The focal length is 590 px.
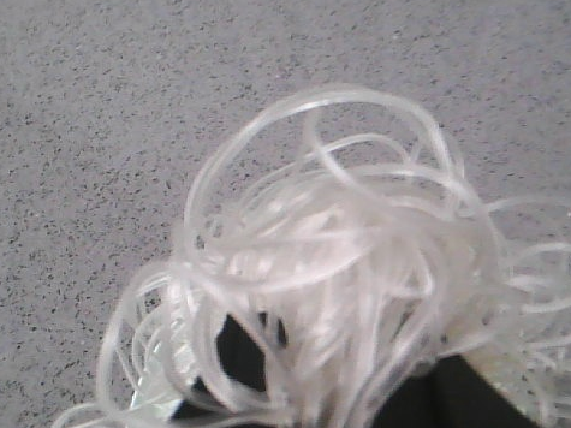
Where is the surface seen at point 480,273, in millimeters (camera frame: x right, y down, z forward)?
(36, 11, 108)

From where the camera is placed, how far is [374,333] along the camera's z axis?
0.102 metres

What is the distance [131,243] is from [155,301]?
4.3cm

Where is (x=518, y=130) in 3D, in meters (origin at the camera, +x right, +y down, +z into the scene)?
(0.151, -0.054, 0.377)

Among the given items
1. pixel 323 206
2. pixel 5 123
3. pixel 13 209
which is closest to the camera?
pixel 323 206

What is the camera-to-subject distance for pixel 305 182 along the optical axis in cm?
12.6

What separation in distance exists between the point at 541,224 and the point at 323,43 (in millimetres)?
205

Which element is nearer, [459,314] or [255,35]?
[459,314]

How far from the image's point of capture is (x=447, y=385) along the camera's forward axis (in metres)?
0.090

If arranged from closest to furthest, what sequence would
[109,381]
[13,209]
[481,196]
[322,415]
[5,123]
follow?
[322,415]
[109,381]
[481,196]
[13,209]
[5,123]

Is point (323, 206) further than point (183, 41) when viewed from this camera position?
No

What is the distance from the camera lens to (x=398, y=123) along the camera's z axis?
391 mm

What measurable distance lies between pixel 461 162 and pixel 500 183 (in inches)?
1.06

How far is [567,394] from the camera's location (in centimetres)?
28.8

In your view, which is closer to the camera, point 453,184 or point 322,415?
point 322,415

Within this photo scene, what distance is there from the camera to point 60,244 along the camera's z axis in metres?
0.368

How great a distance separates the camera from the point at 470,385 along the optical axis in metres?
0.090

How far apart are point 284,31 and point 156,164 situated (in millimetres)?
147

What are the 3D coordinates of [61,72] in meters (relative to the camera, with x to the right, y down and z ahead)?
(-0.167, -0.106, 0.450)

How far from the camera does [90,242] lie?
0.367m

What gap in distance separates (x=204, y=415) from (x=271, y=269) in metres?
0.035

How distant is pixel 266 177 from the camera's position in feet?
1.228

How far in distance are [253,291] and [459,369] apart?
1.60 inches
